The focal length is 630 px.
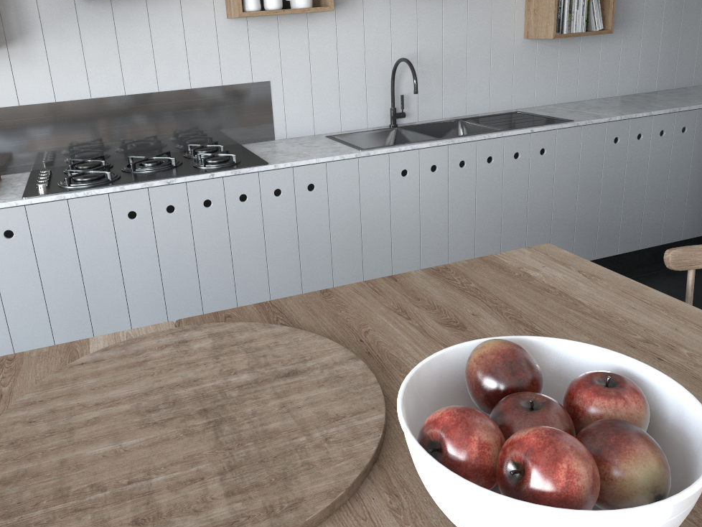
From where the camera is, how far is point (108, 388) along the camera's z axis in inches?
40.6

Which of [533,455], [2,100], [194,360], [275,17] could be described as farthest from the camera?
[275,17]

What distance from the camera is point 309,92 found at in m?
3.20

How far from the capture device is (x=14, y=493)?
80 cm

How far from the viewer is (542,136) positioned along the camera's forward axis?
315cm

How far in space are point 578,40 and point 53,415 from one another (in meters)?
3.63

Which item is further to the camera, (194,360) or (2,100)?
(2,100)

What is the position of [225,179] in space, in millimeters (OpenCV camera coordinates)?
(-525, -348, 2599)

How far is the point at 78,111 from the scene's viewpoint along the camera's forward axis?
2803 millimetres

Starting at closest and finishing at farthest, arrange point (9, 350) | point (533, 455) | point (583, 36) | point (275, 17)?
point (533, 455) < point (9, 350) < point (275, 17) < point (583, 36)

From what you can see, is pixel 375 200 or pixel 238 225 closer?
pixel 238 225

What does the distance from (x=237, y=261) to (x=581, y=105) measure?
2.27 metres

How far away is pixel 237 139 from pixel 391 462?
2.51 metres

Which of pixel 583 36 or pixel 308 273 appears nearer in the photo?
pixel 308 273

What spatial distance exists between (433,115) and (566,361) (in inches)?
113

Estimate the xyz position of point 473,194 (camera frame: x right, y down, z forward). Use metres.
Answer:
(0.59, -0.34, 3.10)

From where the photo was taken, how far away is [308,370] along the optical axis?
41.7 inches

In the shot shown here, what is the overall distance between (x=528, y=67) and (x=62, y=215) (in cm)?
265

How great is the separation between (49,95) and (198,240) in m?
0.97

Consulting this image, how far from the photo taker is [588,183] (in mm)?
3362

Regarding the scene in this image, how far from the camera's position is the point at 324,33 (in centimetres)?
313

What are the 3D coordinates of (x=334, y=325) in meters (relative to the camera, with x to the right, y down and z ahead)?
(-0.03, 0.12, 1.25)

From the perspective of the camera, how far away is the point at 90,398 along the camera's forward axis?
1.00 metres
